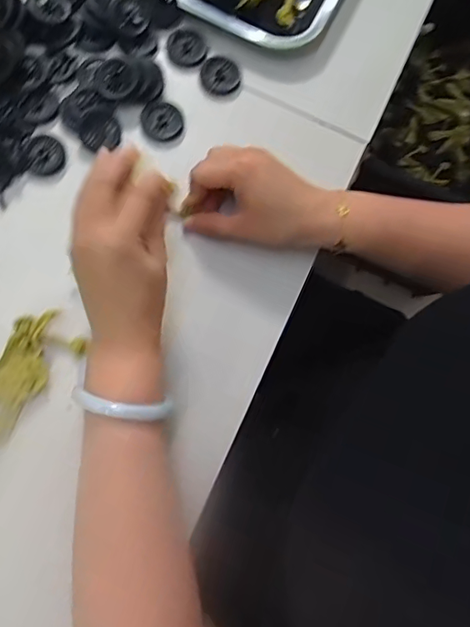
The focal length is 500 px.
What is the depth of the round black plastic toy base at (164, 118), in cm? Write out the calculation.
Edges: (159, 98), (159, 144)
Real span: about 4.0 cm
Span in pixels = 144 - 98 = 46 px
Distance = focal length * real span / span in pixels = 500 * 4.0 / 46 = 43.5 cm
